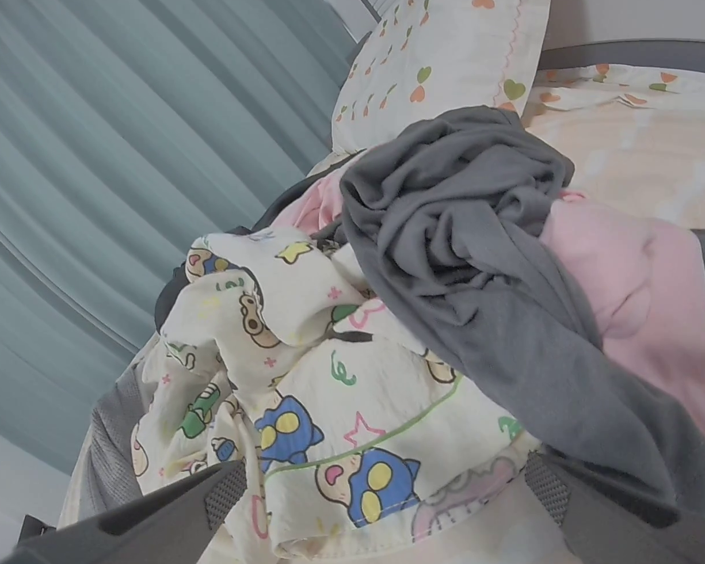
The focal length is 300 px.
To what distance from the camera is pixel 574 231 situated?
0.084 metres

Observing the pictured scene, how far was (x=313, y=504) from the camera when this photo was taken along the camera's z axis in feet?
0.383

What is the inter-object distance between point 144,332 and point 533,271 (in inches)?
64.79

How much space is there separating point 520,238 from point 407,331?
6.8 centimetres

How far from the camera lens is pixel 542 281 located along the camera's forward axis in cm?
8.5

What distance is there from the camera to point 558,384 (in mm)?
75

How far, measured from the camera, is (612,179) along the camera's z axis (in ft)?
0.503

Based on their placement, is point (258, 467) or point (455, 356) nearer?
point (455, 356)

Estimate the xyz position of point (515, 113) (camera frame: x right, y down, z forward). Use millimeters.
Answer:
(116, -127, 186)

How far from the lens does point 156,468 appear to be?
0.546 ft

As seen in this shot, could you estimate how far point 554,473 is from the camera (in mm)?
62

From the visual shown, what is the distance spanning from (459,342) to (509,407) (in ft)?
0.102

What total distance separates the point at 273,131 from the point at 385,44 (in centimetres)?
73.6

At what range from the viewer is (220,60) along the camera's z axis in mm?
966

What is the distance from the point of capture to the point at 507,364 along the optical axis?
0.090m

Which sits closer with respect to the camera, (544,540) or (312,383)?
(544,540)

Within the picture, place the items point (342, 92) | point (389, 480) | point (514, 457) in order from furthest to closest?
1. point (342, 92)
2. point (389, 480)
3. point (514, 457)

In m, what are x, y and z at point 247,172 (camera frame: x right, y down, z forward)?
(-0.429, -0.450, 1.165)

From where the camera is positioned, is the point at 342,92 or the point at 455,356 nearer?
the point at 455,356

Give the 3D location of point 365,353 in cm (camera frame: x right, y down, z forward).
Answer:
(0.6, 3.5, 14.6)

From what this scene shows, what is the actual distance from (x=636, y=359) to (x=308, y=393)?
15.4 cm

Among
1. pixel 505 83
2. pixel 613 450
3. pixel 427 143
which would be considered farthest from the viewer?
pixel 505 83

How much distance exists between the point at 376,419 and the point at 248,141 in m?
1.244
